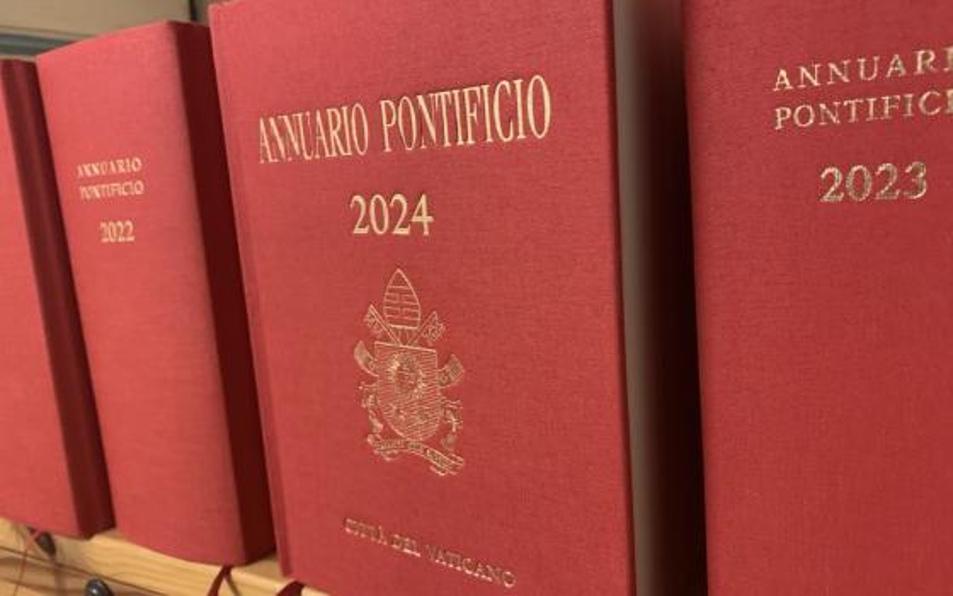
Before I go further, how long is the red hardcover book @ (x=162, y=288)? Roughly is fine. Best guess, 17 cm.
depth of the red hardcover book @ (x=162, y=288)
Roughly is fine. 34 cm, roughly.
